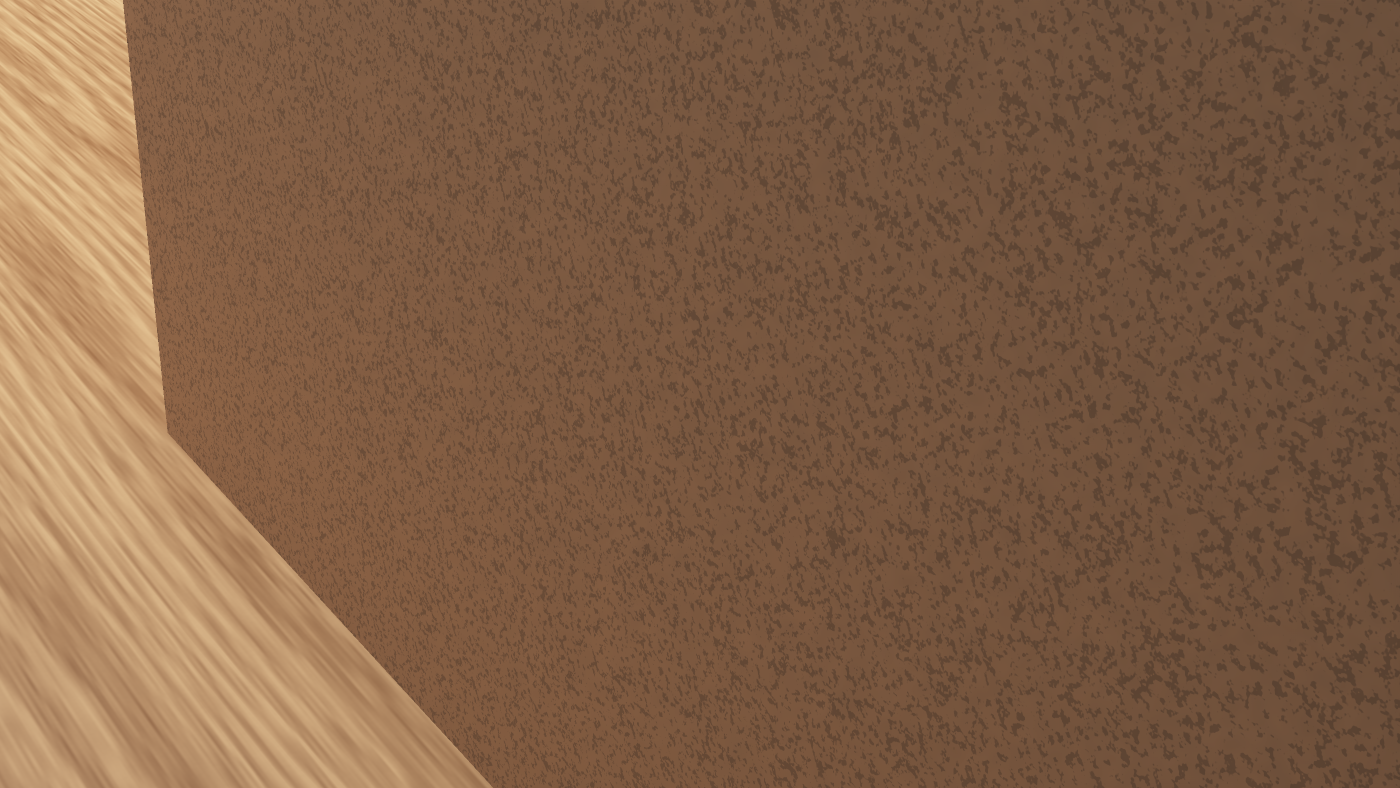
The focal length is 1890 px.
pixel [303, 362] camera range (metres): 0.274
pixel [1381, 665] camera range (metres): 0.126
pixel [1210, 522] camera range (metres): 0.135
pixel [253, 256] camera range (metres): 0.281
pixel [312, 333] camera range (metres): 0.269
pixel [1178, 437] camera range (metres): 0.136
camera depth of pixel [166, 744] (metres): 0.260
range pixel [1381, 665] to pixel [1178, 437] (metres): 0.021
